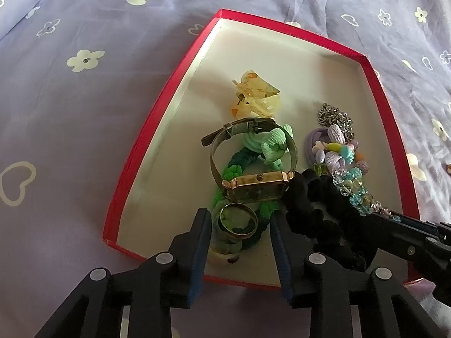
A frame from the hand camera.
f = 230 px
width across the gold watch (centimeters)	5.7
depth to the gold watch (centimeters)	12.5
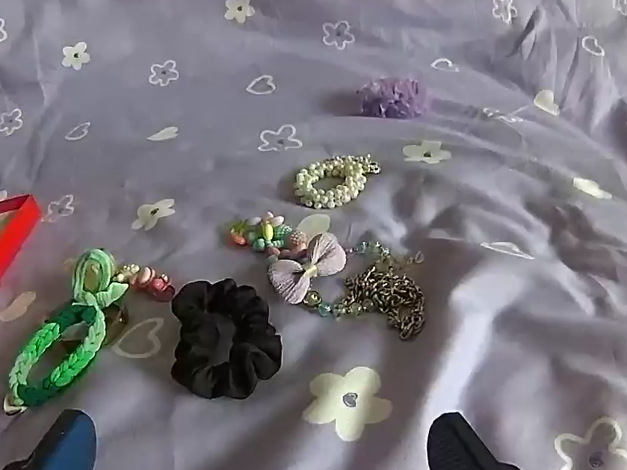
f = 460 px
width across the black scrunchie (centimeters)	5.3
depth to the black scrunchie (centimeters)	22.7
